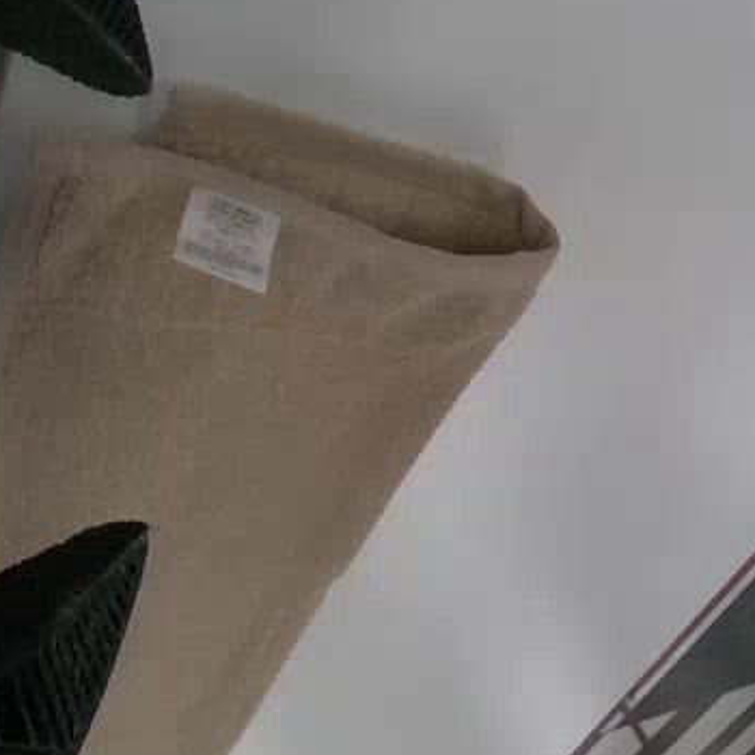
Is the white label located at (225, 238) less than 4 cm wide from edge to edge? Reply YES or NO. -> YES
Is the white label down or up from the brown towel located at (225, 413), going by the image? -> Up
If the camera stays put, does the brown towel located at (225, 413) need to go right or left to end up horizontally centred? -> Right
